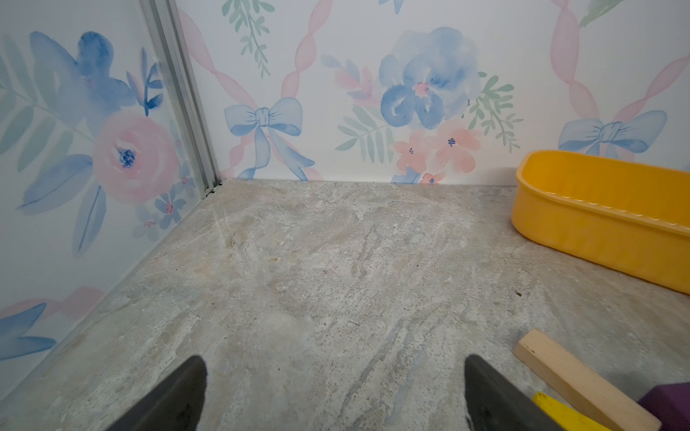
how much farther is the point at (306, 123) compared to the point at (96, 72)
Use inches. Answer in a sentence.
It's 6.3 inches deeper.
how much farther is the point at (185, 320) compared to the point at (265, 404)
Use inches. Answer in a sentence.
It's 2.2 inches deeper.
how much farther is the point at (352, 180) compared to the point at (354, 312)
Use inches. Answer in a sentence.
It's 10.1 inches deeper.
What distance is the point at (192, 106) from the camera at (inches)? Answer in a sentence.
It's 17.3 inches away.
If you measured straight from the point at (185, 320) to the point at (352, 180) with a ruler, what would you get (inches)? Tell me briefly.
Best guess: 13.6 inches.
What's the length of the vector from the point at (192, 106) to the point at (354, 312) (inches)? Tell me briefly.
Looks like 16.3 inches.
